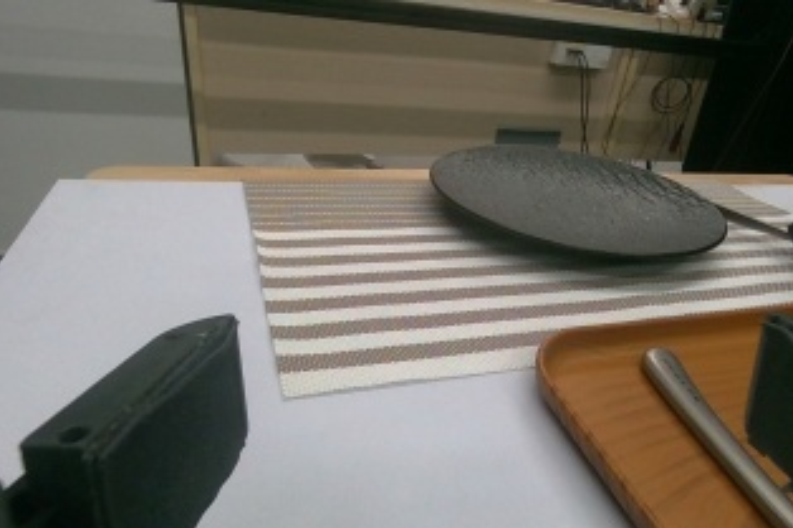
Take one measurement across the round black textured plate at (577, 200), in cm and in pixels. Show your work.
Real span ≈ 19.9 cm
Edges: (433, 170), (722, 232)
Span in the image = sqrt((722 - 433)^2 + (232 - 170)^2) = 296 px
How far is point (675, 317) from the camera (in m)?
0.30
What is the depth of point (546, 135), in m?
1.63
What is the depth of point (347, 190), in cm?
39.5
